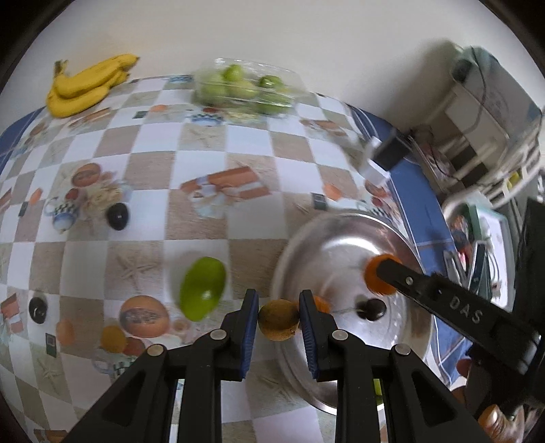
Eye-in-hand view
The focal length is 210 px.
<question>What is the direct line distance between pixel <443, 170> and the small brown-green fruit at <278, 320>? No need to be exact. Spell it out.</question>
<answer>sixty-five centimetres</answer>
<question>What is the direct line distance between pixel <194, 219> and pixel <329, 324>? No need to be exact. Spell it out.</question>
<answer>seventeen centimetres</answer>
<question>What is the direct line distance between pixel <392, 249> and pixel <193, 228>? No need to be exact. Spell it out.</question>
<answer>twenty-five centimetres</answer>
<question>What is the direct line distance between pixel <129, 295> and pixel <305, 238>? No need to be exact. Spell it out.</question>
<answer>eighteen centimetres</answer>
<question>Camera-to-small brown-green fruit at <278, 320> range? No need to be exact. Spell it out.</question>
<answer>eleven centimetres</answer>
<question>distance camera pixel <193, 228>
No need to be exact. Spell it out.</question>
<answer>twenty centimetres</answer>
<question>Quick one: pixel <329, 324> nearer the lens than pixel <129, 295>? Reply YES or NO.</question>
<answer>YES</answer>
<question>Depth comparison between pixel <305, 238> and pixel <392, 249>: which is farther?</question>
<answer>pixel <392, 249></answer>
